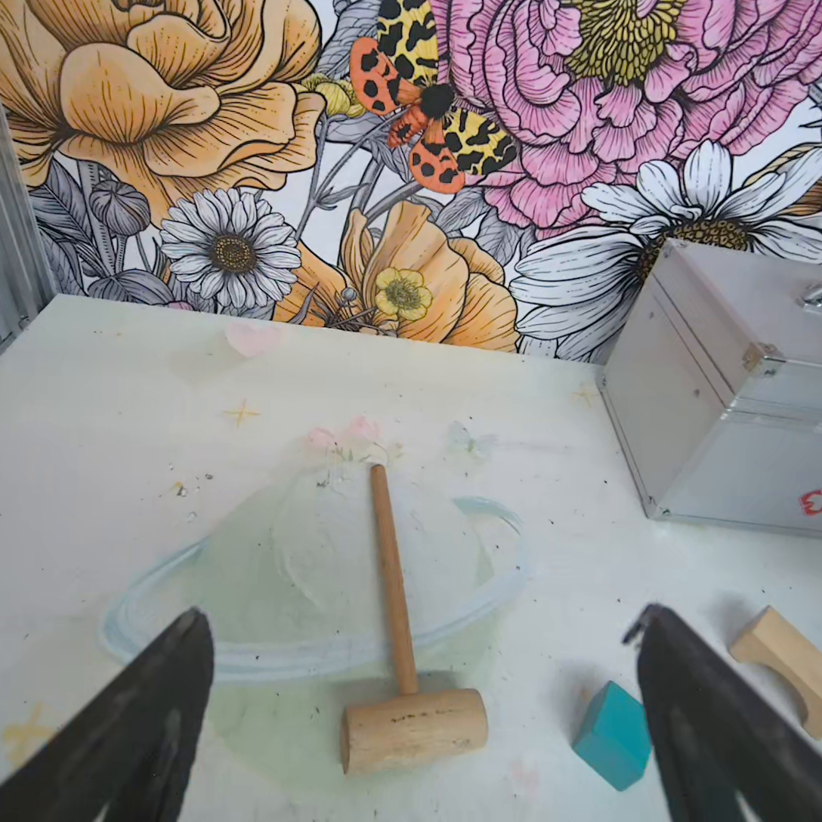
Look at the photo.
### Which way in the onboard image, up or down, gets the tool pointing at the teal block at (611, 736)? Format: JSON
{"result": "down"}

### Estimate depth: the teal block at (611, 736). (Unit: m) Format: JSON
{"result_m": 0.265}

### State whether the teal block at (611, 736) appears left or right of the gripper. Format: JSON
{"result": "right"}

